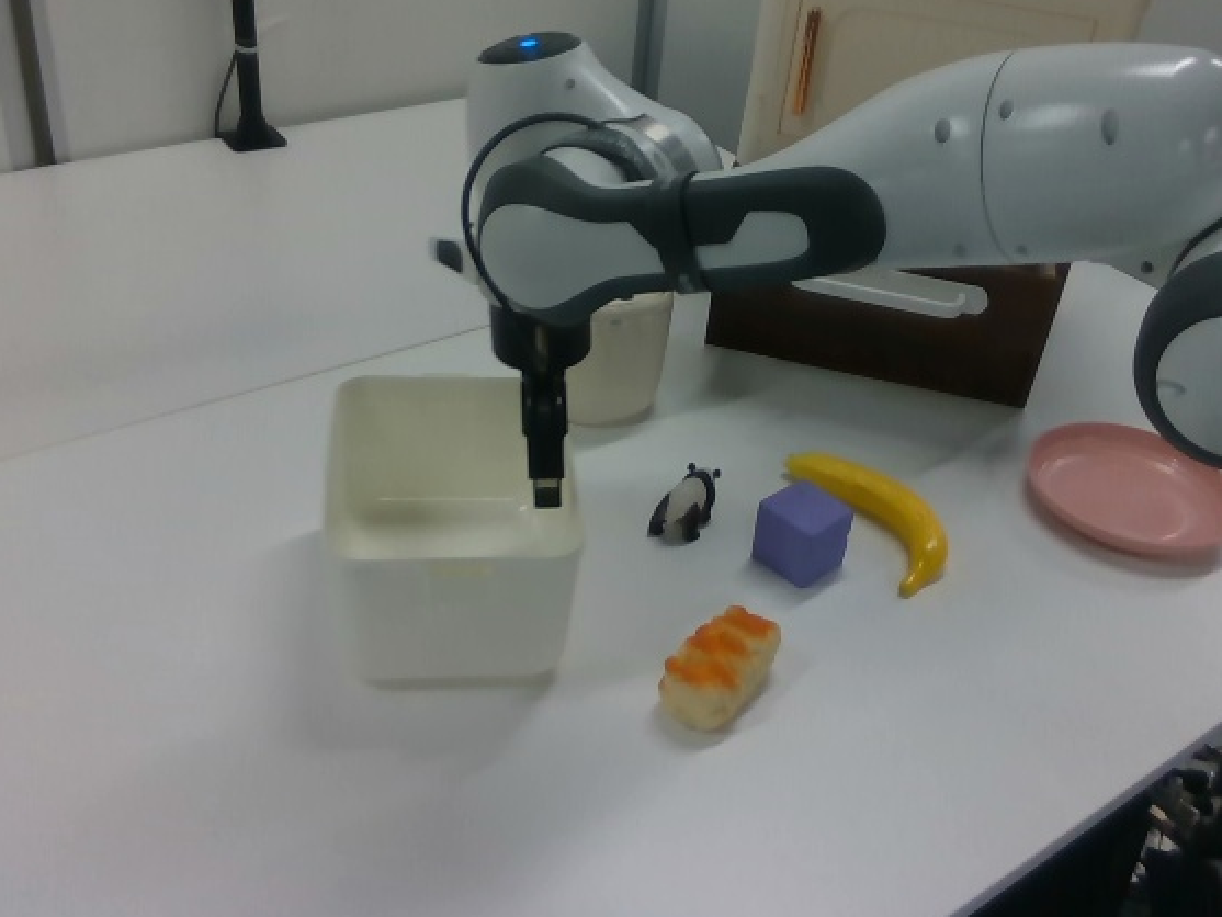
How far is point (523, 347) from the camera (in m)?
0.955
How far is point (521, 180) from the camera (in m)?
0.770
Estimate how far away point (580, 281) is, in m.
0.768
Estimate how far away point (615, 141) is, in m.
0.809
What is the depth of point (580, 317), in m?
0.799
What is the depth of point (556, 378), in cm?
97.2
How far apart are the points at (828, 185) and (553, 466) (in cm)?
36.8
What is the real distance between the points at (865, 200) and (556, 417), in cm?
34.0
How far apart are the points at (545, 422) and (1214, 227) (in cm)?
46.9
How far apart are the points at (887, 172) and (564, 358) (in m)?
0.347
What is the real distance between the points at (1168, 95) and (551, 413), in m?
0.476
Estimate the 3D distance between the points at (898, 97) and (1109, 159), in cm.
11.8
